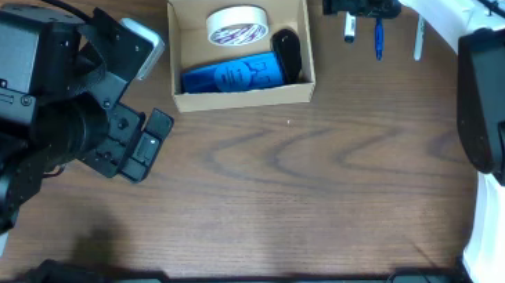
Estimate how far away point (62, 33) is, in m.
0.442
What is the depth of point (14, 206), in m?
0.399
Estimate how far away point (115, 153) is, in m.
0.543
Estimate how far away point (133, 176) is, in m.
0.563
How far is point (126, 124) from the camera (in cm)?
53.8
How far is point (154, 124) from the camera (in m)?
0.560
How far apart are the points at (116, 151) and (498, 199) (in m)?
0.346
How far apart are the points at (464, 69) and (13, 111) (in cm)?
35.7
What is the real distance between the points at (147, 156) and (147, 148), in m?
0.007
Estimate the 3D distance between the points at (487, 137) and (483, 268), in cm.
21.3
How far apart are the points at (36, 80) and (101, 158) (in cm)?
13.5
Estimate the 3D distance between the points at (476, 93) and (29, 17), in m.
0.353
